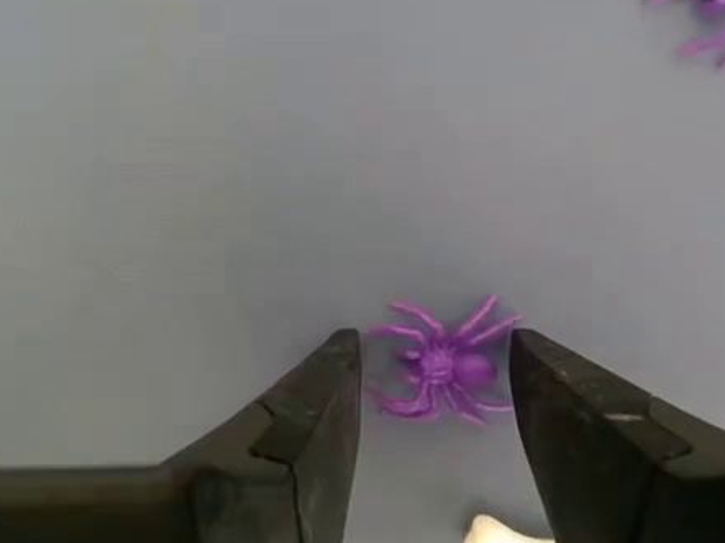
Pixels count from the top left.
Relative to the end effector, the white bone at (x=515, y=542) falls on the right.
Looking through the wrist camera, the vertical separation between the gripper's forward line and the white bone at (x=515, y=542) is 3.8 centimeters down.
To bring the fingertips to the purple spider at (x=442, y=369), the gripper must move 0.2 centimeters to the right, 0.1 centimeters down and 0.1 centimeters forward.
